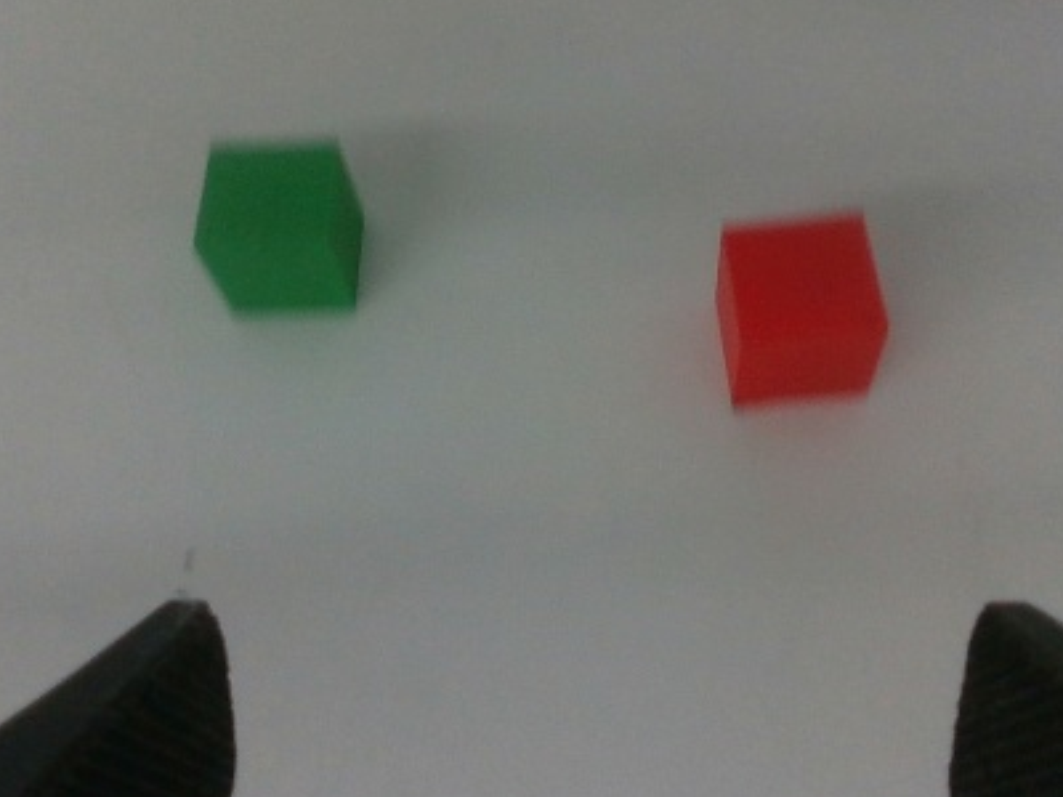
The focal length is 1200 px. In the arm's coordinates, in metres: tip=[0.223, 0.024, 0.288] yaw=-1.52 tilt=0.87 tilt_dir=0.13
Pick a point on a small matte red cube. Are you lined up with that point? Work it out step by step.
Small matte red cube: at (803, 309)
Spot straight below the gripper: below the picture
Gap right in the picture ≈ 0.065 m
Gap up in the picture ≈ 0.189 m
Picture right, in the arm's axes = (cos(yaw), sin(yaw)) = (cos(-1.52), sin(-1.52)) = (0.051, -0.999)
Picture up, in the arm's axes = (-sin(yaw), cos(yaw)) = (0.999, 0.051)
Move = gap right × picture right + gap up × picture up = 0.065 × (0.051, -0.999) + 0.189 × (0.999, 0.051) = (0.192, -0.055) m
New position = tip + move = (0.223, 0.024) + (0.192, -0.055) = (0.415, -0.031) m
Length of the move = √(0.192² + (-0.055)²) = 0.200 m
Lined up (within 0.02 m)? 0.200 ≥ 0.02, so no
